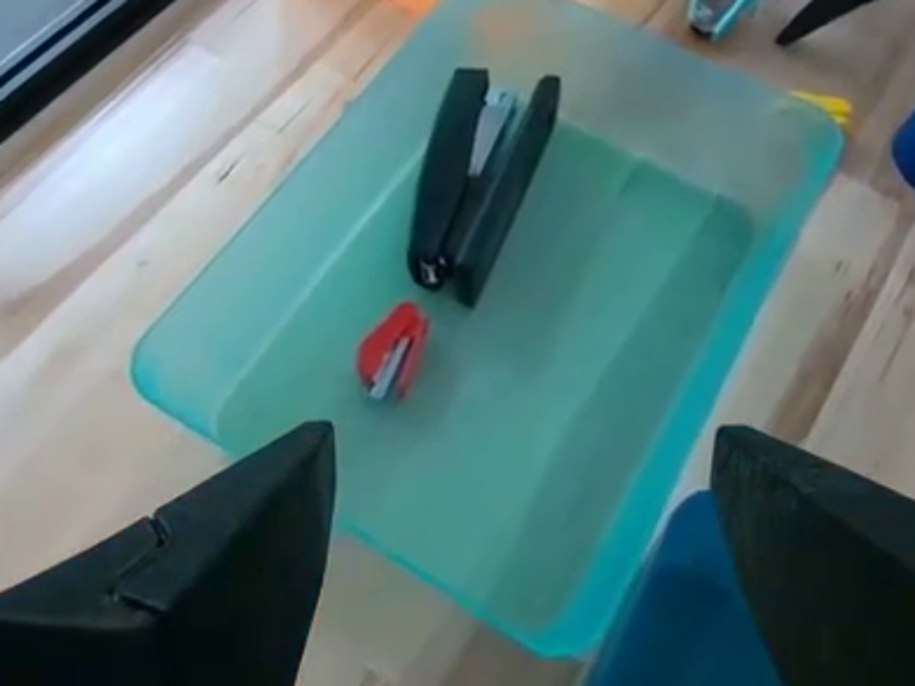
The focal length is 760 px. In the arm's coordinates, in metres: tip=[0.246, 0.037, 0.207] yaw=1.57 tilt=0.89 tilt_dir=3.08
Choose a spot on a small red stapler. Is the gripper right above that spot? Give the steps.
Small red stapler: at (391, 352)
Spot straight below the gripper: (446, 673)
Error right in the picture: about -0.027 m
Error up in the picture: about 0.124 m
Picture right, in the arm's axes = (cos(yaw), sin(yaw)) = (cos(1.57), sin(1.57)) = (0.001, 1.000)
Picture up, in the arm's axes = (-sin(yaw), cos(yaw)) = (-1.000, 0.001)
Move = error right * picture right + error up * picture up = -0.027 * (0.001, 1.000) + 0.124 * (-1.000, 0.001) = (-0.124, -0.027) m
Target = tip + move = (0.246, 0.037) + (-0.124, -0.027) = (0.122, 0.010) m
Length of the move = sqrt((-0.124)^2 + (-0.027)^2) = 0.127 m
Lined up (within 0.02 m)? 0.127 >= 0.02, so no
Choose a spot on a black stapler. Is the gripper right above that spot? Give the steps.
Black stapler: at (478, 179)
Spot straight below the gripper: (446, 673)
Error right in the picture: about 0.009 m
Error up in the picture: about 0.208 m
Picture right, in the arm's axes = (cos(yaw), sin(yaw)) = (cos(1.57), sin(1.57)) = (0.001, 1.000)
Picture up, in the arm's axes = (-sin(yaw), cos(yaw)) = (-1.000, 0.001)
Move = error right * picture right + error up * picture up = 0.009 * (0.001, 1.000) + 0.208 * (-1.000, 0.001) = (-0.208, 0.009) m
Target = tip + move = (0.246, 0.037) + (-0.208, 0.009) = (0.038, 0.046) m
Length of the move = sqrt((-0.208)^2 + 0.009^2) = 0.208 m
Lined up (within 0.02 m)? 0.208 >= 0.02, so no
